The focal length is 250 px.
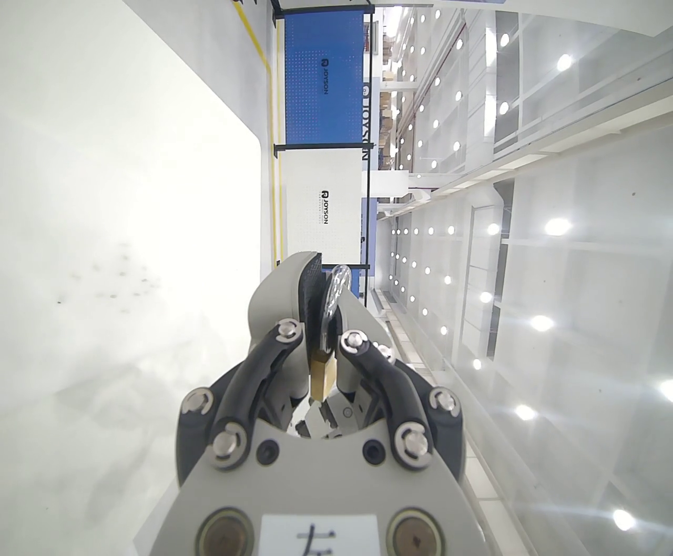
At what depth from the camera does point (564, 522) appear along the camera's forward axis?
4906 millimetres

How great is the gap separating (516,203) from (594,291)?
376.3 centimetres

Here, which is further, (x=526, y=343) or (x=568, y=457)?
(x=526, y=343)

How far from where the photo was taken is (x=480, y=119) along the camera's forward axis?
805.3 centimetres

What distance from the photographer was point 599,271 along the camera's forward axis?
217.67 inches

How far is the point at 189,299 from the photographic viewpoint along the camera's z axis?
0.378 m

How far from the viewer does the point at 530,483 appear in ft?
19.425

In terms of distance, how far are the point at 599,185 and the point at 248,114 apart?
26.477 feet

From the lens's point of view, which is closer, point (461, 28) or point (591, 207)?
point (591, 207)

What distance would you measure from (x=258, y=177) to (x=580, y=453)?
27.655ft

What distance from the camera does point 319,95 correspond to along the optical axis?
2.805 m

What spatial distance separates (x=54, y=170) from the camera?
179mm

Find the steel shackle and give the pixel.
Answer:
[334, 294]

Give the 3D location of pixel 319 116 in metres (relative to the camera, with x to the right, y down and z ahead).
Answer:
(-0.087, -1.866, 2.852)

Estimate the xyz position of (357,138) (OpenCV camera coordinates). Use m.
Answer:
(0.350, -1.611, 2.867)

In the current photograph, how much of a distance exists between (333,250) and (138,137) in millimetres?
2926

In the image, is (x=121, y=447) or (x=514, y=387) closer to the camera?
(x=121, y=447)

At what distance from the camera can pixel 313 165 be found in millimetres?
2970
